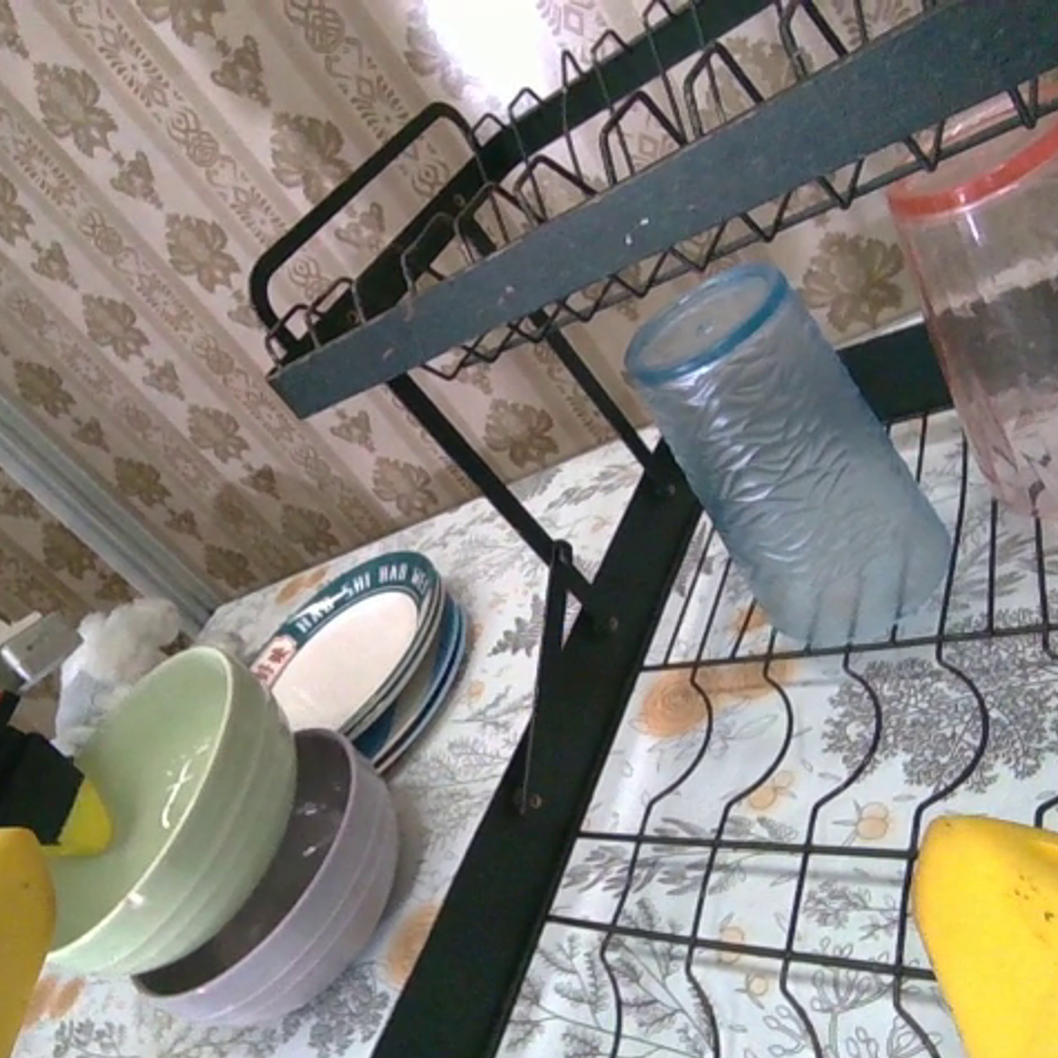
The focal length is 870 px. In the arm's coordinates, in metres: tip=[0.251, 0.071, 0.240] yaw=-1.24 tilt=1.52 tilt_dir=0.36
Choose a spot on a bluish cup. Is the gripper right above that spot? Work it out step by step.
Bluish cup: pixel (834, 535)
Spot straight below the gripper: below the image
Error right in the image ≈ 0.063 m
Error up in the image ≈ 0.229 m
Image right, in the arm's axes = (cos(yaw), sin(yaw)) = (cos(-1.24), sin(-1.24)) = (0.325, -0.946)
Image up, in the arm's axes = (-sin(yaw), cos(yaw)) = (0.946, 0.325)
Move = error right × image right + error up × image up = 0.063 × (0.325, -0.946) + 0.229 × (0.946, 0.325) = (0.237, 0.015) m
New position = tip + move = (0.251, 0.071) + (0.237, 0.015) = (0.488, 0.086) m
Length of the move = √(0.237² + 0.015²) = 0.237 m
Lined up (within 0.02 m)? 0.237 ≥ 0.02, so no
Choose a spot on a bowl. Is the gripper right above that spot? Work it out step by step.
Bowl: pixel (165, 896)
Spot straight below the gripper: below the image
Error right in the image ≈ -0.230 m
Error up in the image ≈ 0.174 m
Image right, in the arm's axes = (cos(yaw), sin(yaw)) = (cos(-1.24), sin(-1.24)) = (0.325, -0.946)
Image up, in the arm's axes = (-sin(yaw), cos(yaw)) = (0.946, 0.325)
Move = error right × image right + error up × image up = -0.230 × (0.325, -0.946) + 0.174 × (0.946, 0.325) = (0.090, 0.274) m
New position = tip + move = (0.251, 0.071) + (0.090, 0.274) = (0.341, 0.345) m
Length of the move = √(0.090² + 0.274²) = 0.288 m
Lined up (within 0.02 m)? 0.288 ≥ 0.02, so no
